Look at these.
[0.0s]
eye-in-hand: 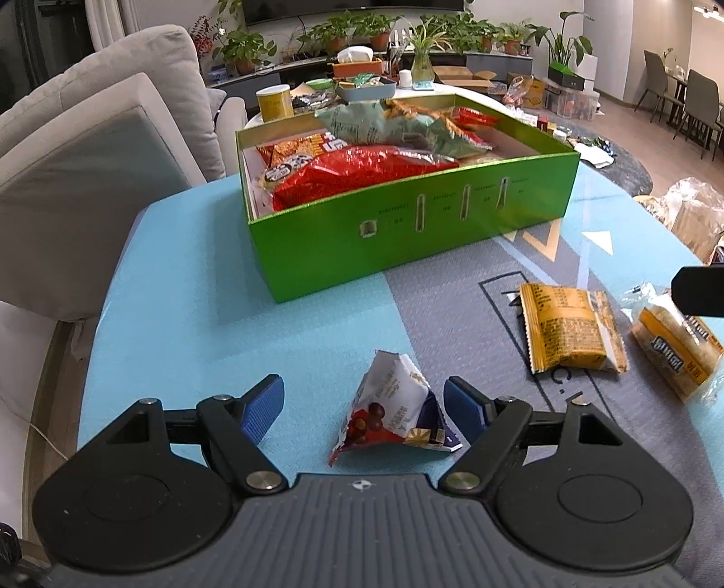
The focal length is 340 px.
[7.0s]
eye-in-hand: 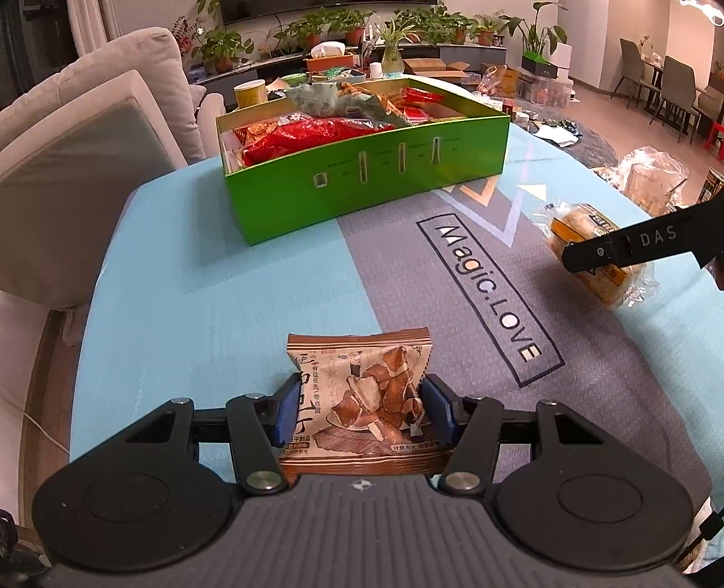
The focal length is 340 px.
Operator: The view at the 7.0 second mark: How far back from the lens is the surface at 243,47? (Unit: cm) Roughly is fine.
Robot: approximately 169 cm
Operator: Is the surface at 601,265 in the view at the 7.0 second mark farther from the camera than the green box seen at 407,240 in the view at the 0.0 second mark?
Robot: no
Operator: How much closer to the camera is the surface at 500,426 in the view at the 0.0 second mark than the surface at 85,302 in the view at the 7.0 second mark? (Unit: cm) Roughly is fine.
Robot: 59 cm
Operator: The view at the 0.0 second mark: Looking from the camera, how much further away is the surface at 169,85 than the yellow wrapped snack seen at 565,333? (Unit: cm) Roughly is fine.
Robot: approximately 16 cm
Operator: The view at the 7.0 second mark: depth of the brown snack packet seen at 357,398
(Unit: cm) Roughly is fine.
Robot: approximately 14 cm
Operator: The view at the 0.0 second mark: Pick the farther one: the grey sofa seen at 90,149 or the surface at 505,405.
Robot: the grey sofa seen at 90,149
